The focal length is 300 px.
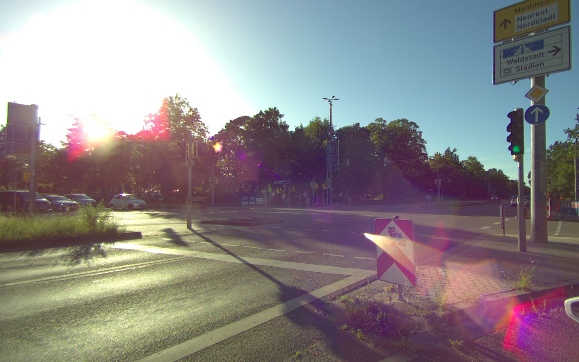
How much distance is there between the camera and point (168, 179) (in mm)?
52565

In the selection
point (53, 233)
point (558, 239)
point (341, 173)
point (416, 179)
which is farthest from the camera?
point (416, 179)

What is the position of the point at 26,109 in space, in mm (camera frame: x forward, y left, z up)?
(20906, 18685, 4960)

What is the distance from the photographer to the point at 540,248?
7.51m

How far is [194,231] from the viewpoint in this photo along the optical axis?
32.4 feet

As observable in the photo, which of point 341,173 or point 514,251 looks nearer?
point 514,251

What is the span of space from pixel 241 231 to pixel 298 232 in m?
1.94

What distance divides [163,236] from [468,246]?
8538mm

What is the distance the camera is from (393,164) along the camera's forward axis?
7206 centimetres

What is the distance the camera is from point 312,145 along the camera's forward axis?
57.3 metres

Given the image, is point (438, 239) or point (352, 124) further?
point (352, 124)

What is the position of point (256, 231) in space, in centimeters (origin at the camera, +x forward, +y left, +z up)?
(1009, 121, -159)

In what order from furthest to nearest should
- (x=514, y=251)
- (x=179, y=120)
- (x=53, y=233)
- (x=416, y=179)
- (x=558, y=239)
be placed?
(x=416, y=179), (x=179, y=120), (x=558, y=239), (x=53, y=233), (x=514, y=251)

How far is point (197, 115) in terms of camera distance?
50.2 meters

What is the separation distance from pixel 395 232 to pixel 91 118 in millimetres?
79246

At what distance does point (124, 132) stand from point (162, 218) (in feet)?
228

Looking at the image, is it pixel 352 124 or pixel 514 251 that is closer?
pixel 514 251

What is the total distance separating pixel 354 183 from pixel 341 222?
170ft

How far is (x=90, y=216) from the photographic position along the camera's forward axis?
8349 mm

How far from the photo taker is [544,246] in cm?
799

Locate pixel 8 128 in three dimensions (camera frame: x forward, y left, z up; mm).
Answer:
(20251, 19301, 3583)

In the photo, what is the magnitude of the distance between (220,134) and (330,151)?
32521 mm

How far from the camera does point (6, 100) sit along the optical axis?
2031 centimetres
